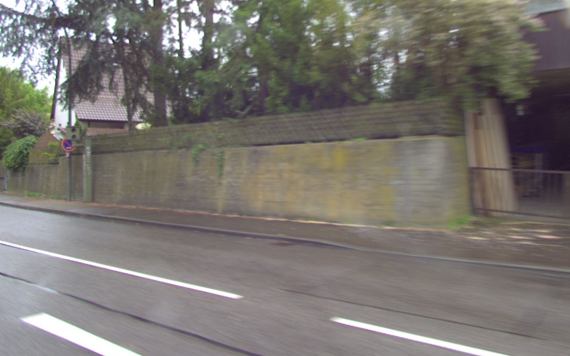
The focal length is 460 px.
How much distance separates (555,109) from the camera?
57.6 ft

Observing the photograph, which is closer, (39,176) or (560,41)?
(560,41)

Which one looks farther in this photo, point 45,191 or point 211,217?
point 45,191

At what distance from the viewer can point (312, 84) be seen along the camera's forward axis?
12098 mm

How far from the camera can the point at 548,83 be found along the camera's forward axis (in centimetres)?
1232

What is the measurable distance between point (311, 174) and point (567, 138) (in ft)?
29.7

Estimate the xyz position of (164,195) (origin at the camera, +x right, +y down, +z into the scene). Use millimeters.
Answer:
(-4123, 592, 15867)

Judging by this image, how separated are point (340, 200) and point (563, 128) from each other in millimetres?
11047

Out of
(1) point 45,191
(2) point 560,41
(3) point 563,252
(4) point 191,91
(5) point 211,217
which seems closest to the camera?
(3) point 563,252

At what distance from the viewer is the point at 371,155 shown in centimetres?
1092

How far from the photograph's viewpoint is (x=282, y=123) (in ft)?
41.4

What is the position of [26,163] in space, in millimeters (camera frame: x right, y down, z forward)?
(-14174, -761, 25111)

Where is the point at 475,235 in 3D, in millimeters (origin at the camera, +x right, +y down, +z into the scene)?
(3774, 1107, 9326)

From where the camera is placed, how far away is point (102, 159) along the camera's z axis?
61.4 ft

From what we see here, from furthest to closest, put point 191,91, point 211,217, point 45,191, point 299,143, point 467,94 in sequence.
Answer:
point 45,191 → point 191,91 → point 211,217 → point 299,143 → point 467,94

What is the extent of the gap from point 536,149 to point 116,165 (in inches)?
575

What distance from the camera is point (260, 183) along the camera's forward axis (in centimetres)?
1303

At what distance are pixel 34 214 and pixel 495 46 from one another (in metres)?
15.5

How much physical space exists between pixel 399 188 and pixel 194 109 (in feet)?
33.3

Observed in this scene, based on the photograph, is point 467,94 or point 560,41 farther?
point 467,94

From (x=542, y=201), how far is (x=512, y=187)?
5.39 feet

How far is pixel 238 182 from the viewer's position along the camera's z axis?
13.6 meters

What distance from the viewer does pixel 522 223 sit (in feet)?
33.3
